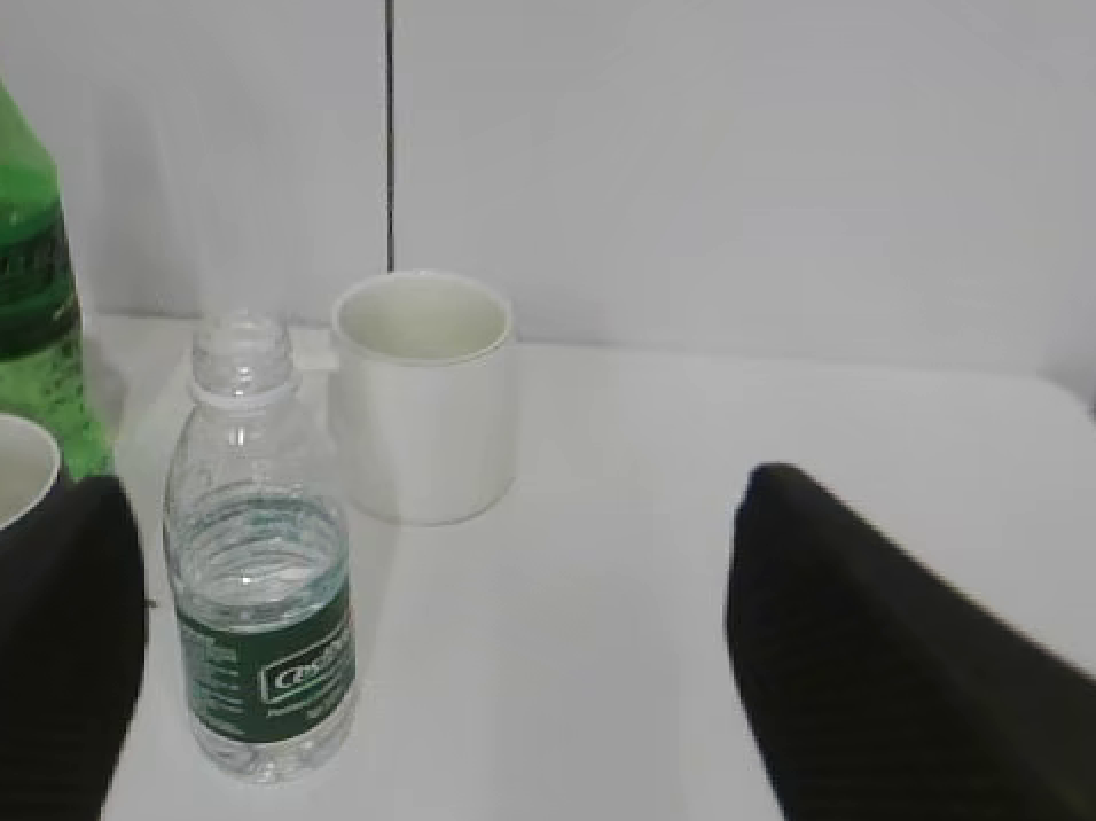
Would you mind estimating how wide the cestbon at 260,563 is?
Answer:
Approximately 54 millimeters
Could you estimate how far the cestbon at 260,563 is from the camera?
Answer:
Approximately 333 millimeters
